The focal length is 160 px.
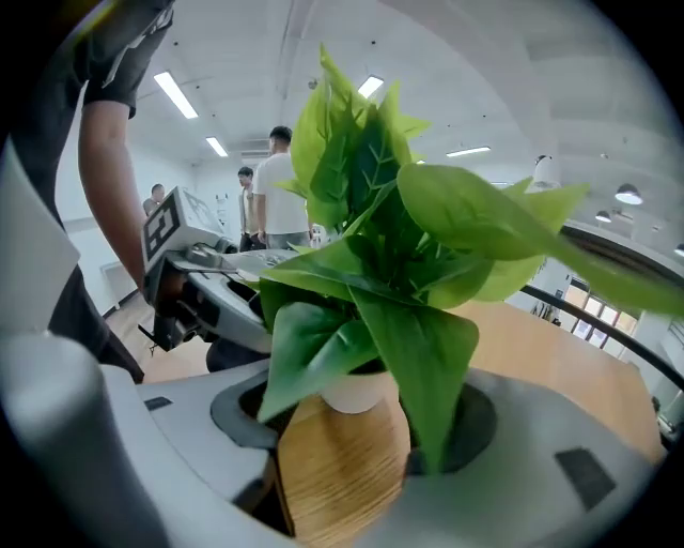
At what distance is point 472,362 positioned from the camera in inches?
8.10

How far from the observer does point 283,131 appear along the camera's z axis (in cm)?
101.5

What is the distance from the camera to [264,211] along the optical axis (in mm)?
1176

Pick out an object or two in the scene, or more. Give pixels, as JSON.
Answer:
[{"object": "white pot", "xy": [354, 387]}]

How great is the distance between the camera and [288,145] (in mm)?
1077

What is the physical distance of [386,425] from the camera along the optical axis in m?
0.139

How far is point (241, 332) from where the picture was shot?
0.368 feet

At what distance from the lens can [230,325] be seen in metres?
0.111

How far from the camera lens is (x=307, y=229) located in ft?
4.270
